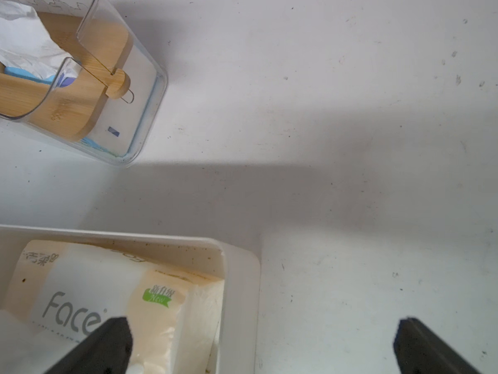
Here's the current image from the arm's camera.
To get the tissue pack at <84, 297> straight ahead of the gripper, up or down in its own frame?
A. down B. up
A. down
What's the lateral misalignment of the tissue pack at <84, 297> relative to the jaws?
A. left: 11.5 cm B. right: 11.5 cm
A. left: 11.5 cm
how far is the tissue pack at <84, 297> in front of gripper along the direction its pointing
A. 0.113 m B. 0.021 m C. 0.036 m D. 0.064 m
D. 0.064 m
